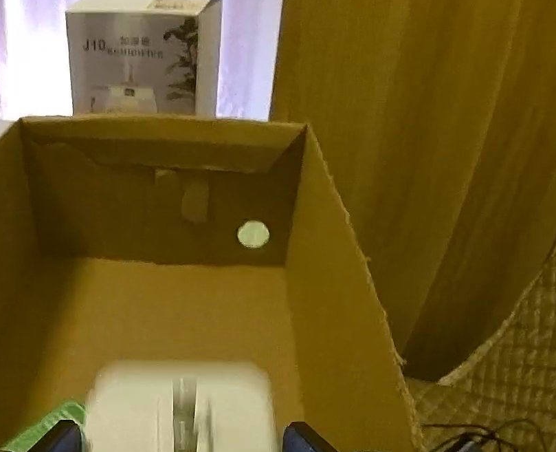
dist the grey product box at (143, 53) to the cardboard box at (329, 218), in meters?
0.276
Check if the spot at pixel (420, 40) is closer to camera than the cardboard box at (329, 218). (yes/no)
No.
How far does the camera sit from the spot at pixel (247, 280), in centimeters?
41.5
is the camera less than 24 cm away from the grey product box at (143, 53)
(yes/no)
No.
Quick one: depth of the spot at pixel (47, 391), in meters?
0.290
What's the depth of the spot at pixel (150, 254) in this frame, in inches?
16.1
